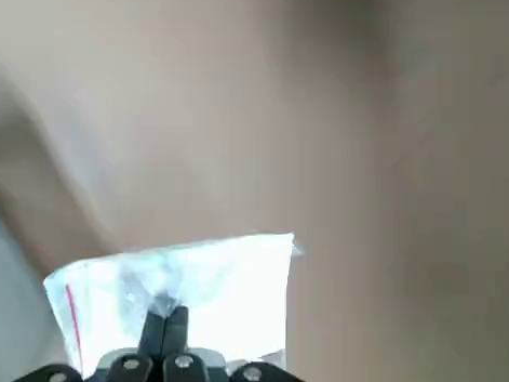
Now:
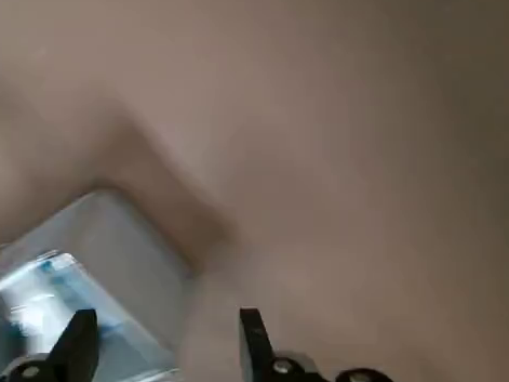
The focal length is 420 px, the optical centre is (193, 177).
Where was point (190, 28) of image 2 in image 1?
[119, 22]
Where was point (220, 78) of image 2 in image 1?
[141, 91]
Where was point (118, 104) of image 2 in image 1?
[8, 87]
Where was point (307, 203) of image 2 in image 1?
hidden
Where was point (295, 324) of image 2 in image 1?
hidden
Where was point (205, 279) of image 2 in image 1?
hidden
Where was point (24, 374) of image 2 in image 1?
on the gripper
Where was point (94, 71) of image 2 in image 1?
out of view
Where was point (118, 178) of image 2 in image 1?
out of view
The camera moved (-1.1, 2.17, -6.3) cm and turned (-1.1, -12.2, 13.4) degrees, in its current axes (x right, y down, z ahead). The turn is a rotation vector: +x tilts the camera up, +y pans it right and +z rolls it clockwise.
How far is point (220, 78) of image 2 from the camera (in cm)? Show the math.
Same point in image 1: (141, 91)
Lens distortion: small
Corrected for the turn = (141, 91) rotated by (1.1, 12.2, -13.4) degrees = (211, 87)
Parallax in x = 211 - 220 = -9 px, too small to triangulate
Depth ≈ 36.2 cm
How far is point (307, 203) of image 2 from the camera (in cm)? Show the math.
Same point in image 1: hidden, so can't triangulate
Depth ≈ 40.7 cm
